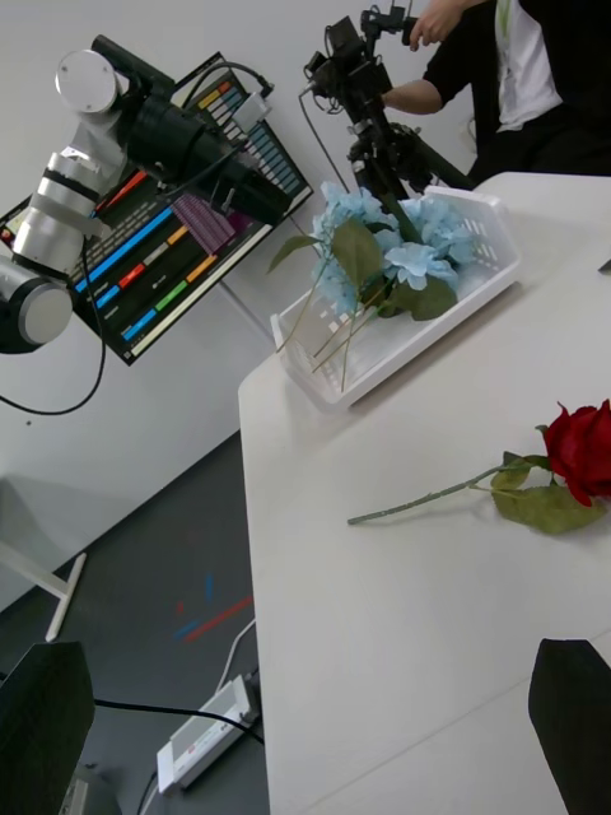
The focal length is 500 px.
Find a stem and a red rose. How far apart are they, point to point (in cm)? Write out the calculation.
Stem: at (471, 481), depth ≈ 48.7 cm
Red rose: at (582, 448), depth ≈ 37.1 cm
Offset across the image ≈ 6.0 cm
Depth offset = 48.7 - 37.1 = 11.6 cm
Total distance = √(offset across the image² + depth offset²) = √(6.0² + 11.6²) = 13.1 cm
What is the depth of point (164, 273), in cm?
193.9
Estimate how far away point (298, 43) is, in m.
2.075
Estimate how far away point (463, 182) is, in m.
1.125
